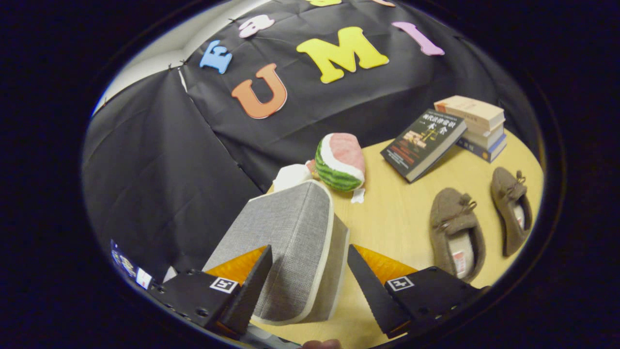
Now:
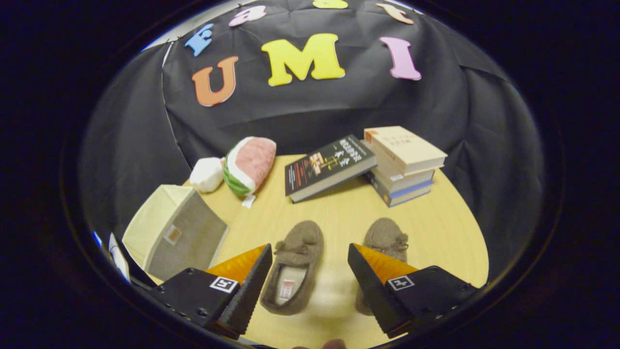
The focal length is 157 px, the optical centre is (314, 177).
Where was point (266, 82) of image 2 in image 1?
[319, 81]
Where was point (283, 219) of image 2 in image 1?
[409, 201]
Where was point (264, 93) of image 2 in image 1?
[321, 92]
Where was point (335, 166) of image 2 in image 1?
[437, 136]
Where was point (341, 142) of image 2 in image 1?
[425, 117]
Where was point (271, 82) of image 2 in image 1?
[324, 80]
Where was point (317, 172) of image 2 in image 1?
[422, 146]
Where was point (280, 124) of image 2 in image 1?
[348, 119]
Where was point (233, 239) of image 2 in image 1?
[362, 239]
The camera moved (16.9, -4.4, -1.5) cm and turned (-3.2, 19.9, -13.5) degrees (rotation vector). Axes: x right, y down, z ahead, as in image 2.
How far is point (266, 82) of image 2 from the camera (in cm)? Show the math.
In image 1: (319, 81)
Lens distortion: too large to triangulate
Depth by eye ~ 57.1 cm
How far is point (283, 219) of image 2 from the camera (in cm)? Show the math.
In image 1: (409, 201)
Lens distortion: too large to triangulate
Depth by eye ~ 37.5 cm
